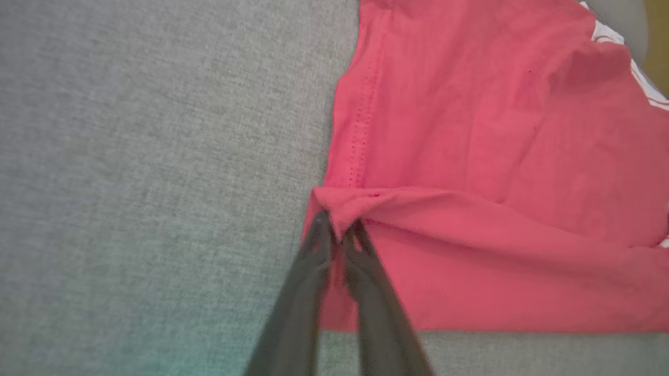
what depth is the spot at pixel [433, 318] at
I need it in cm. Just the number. 11.5
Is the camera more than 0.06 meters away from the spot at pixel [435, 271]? yes
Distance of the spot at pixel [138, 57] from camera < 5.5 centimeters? no
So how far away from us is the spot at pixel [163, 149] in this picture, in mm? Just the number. 91
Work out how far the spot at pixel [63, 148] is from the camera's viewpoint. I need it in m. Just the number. 0.081
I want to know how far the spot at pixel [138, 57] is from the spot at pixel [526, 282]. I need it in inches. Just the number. 8.0
